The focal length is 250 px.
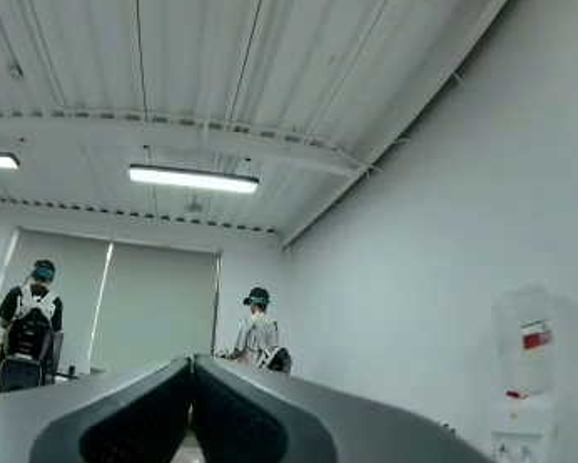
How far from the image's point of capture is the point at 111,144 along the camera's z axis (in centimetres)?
176.8

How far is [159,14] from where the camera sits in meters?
1.132

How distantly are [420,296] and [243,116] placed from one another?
1.955 meters

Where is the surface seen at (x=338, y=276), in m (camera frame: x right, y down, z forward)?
(0.548, 0.487, 2.875)

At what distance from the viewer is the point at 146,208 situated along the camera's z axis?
313.1cm

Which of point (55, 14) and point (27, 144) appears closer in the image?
point (55, 14)

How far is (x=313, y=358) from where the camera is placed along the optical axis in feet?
9.786

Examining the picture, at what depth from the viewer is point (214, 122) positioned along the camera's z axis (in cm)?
201.9

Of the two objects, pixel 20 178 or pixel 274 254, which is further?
pixel 274 254

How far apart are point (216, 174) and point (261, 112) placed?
65.0 cm

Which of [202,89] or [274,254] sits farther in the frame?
[274,254]

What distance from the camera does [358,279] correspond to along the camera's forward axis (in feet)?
8.384

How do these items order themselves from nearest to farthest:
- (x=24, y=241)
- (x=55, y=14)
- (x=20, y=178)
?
(x=55, y=14) < (x=20, y=178) < (x=24, y=241)

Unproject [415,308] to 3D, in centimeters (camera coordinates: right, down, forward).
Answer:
(95.6, 55.0, 189.6)

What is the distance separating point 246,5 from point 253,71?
472mm

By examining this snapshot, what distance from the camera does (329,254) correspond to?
3.087 meters

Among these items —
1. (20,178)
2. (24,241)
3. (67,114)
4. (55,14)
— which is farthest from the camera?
(24,241)

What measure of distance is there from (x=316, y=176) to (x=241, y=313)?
2158mm

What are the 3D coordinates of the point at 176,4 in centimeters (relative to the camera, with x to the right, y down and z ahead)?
(-54.9, -138.1, 111.3)

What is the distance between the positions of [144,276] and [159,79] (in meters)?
2.766

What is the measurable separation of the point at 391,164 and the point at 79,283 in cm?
412.9

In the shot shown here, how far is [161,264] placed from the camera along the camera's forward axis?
3.401 m

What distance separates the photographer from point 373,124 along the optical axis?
2.264 m
